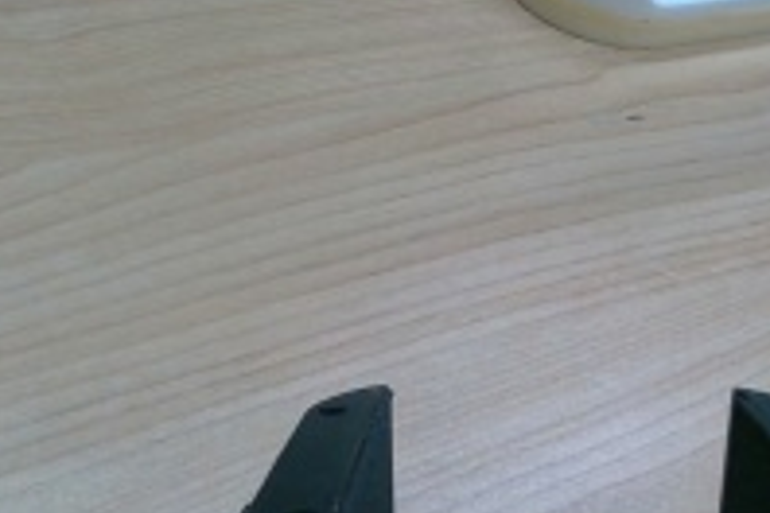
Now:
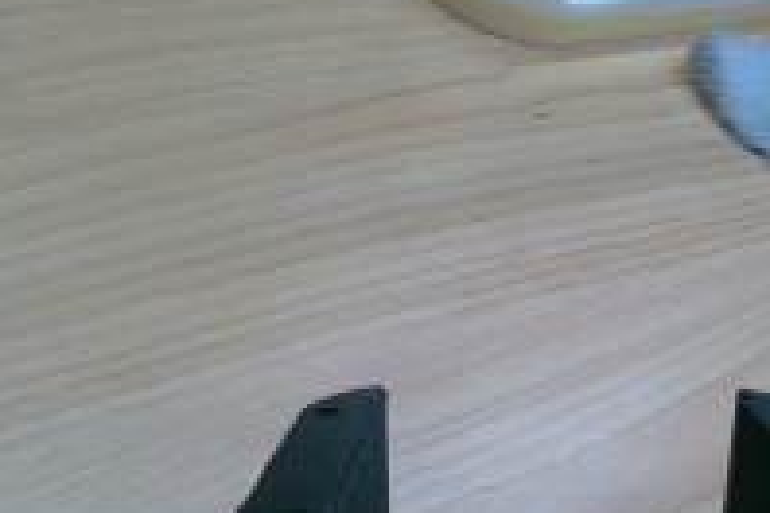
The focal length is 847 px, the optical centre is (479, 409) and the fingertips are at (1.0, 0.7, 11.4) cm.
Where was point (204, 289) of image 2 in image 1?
[325, 291]
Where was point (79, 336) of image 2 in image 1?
[212, 337]
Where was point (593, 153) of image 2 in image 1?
[688, 154]
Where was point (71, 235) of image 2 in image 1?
[197, 239]
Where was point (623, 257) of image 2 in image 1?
[726, 257]
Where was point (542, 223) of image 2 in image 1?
[646, 224]
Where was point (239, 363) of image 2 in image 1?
[364, 362]
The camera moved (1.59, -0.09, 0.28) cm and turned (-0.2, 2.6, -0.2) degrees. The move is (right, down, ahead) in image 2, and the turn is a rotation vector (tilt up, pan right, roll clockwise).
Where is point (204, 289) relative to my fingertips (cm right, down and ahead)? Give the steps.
In image 1: (325, 291)
Lens distortion: small
Without the rotation = (325, 291) rotated by (0.2, -2.6, 0.2) degrees = (285, 286)
Parallax in x = 285 - 204 = 81 px
Pixels from centre = 285 - 479 = -194 px
Depth = (focal length · move right - pixels from centre · move ahead) / parallax = (847 · 1.59 - (-194) · 0.28) / 81 = (1346.73 - (-54.32)) / 81 = 1401.05 / 81 = 17.3 cm
Right of the camera = (x - centre x) · depth / focal length = (204 - 479) · 17.3 / 847 = -5.6 cm
Down from the camera = (y - centre y) · depth / focal length = (289 - 409) · 17.3 / 847 = -2.5 cm
From the fingertips = (right, down, depth) - fingertips = (-5.6, -2.5, 17.3) - (1.0, 0.7, 11.4) = (-6.6, -3.2, 5.9) cm
Between the fingers? no
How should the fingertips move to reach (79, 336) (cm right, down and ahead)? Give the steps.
In image 1: (212, 337)
Lens distortion: small
Without the rotation = (212, 337) rotated by (0.2, -2.6, 0.2) degrees = (169, 332)
Parallax in x = 169 - 79 = 90 px
Pixels from centre = 169 - 479 = -310 px
Depth = (focal length · move right - pixels from centre · move ahead) / parallax = (847 · 1.59 - (-310) · 0.28) / 90 = (1346.73 - (-86.8)) / 90 = 1433.53 / 90 = 15.9 cm
Right of the camera = (x - centre x) · depth / focal length = (79 - 479) · 15.9 / 847 = -7.5 cm
Down from the camera = (y - centre y) · depth / focal length = (336 - 409) · 15.9 / 847 = -1.4 cm
From the fingertips = (right, down, depth) - fingertips = (-7.5, -1.4, 15.9) - (1.0, 0.7, 11.4) = (-8.5, -2.1, 4.5) cm
Between the fingers? no
